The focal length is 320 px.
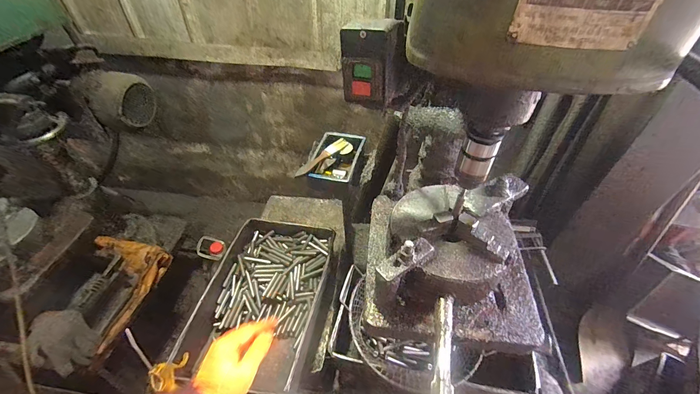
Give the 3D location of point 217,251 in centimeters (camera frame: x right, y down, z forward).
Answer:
(-54.9, 22.4, 131.7)

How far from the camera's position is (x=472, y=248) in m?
0.487

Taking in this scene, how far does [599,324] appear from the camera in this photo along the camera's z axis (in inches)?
52.06

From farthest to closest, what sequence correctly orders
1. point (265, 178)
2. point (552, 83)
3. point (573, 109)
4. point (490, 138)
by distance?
point (265, 178)
point (573, 109)
point (490, 138)
point (552, 83)

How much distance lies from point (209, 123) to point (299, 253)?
104.0 centimetres

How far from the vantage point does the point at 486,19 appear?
22.7cm

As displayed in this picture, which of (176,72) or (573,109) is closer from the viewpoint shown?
(573,109)

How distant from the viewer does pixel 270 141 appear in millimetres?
1685

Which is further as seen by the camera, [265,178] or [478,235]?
[265,178]

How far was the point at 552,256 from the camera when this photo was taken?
124.1 cm

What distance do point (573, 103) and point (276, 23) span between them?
109.8 cm

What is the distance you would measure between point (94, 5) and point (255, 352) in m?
1.568

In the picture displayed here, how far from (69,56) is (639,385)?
7.485 ft

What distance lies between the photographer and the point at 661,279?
1.197 meters

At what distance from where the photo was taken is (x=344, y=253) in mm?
1009

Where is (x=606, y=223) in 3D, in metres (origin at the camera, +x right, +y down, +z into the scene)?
(0.929, 0.097, 1.157)

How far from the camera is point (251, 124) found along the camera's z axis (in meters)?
1.628

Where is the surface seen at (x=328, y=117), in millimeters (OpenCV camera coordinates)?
(-98, -363, 1457)

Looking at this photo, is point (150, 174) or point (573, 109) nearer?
point (573, 109)

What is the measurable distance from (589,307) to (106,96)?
197.4 centimetres

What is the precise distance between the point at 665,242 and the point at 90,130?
84.91 inches

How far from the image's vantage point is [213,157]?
73.36 inches

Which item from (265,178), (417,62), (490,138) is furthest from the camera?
(265,178)
